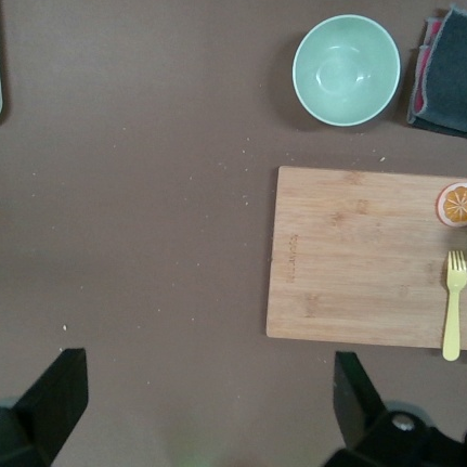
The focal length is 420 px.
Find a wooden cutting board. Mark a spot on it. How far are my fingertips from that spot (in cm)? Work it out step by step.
Where the fingertips would meet: at (214, 361), depth ≈ 16.4 cm
Wooden cutting board: at (363, 244), depth ≈ 55.0 cm
Forward = object depth - fingertip depth = 55.0 - 16.4 = 38.6 cm
Right of the fingertips ≈ 17.0 cm
Down from the fingertips ≈ -1.3 cm
Distance = sqrt(forward^2 + right^2 + down^2) = sqrt(38.6^2 + 17.0^2 + (-1.3)^2) = 42.2 cm
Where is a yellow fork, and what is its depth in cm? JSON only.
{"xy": [457, 272], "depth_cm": 54.3}
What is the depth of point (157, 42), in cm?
52.0
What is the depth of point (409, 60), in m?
0.51
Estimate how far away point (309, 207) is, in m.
0.54
